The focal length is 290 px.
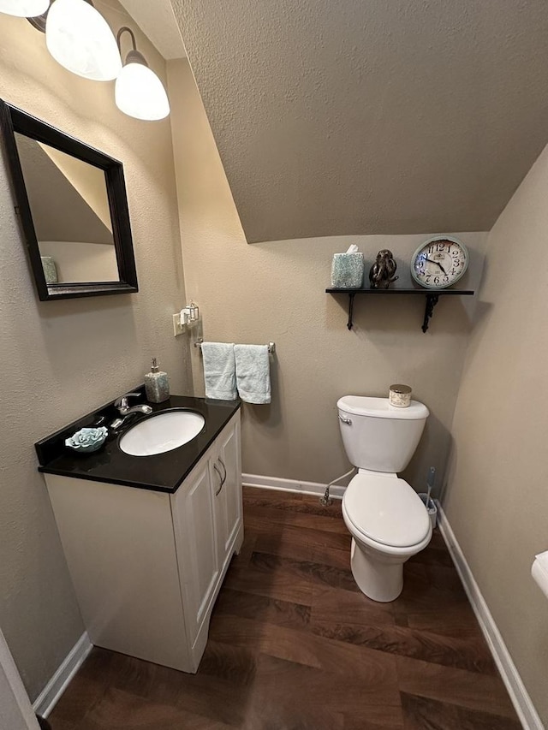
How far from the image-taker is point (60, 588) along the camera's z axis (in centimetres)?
103

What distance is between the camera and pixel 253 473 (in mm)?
2045

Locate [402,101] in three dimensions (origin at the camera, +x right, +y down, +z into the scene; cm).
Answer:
(44, -90, 98)

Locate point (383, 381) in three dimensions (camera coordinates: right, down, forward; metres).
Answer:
(0.63, 0.09, 1.66)

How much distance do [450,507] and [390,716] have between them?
0.96 metres

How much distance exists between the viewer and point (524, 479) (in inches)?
40.6

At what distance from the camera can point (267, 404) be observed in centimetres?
184

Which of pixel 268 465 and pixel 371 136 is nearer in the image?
pixel 371 136

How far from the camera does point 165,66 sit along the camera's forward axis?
4.76 feet

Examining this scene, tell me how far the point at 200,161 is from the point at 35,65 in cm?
77

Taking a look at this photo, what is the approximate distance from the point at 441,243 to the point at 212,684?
203cm

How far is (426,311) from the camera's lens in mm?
1469

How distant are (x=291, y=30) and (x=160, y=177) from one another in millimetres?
882

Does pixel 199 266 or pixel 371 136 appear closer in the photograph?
pixel 371 136

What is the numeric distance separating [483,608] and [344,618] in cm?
59

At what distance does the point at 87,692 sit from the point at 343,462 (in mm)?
1494

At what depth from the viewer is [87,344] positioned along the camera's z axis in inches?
43.5

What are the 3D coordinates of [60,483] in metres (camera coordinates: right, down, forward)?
(-0.70, 0.39, 0.94)

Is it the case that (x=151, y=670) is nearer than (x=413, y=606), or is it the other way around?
(x=151, y=670)

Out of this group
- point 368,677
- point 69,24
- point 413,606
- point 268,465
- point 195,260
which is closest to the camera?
point 69,24

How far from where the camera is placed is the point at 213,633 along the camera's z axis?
1.21 meters

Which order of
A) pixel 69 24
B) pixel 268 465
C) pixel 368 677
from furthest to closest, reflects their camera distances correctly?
pixel 268 465 → pixel 368 677 → pixel 69 24

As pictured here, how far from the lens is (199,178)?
156 cm
